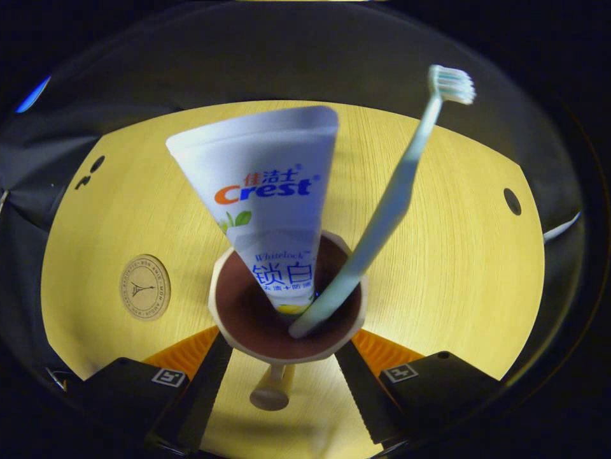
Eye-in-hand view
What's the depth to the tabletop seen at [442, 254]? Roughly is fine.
193 millimetres.
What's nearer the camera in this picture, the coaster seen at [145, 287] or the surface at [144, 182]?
The coaster seen at [145, 287].
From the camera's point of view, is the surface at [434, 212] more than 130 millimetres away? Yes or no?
Yes.
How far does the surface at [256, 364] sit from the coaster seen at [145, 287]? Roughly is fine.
163 millimetres.
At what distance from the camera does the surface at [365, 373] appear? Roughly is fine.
72 millimetres.
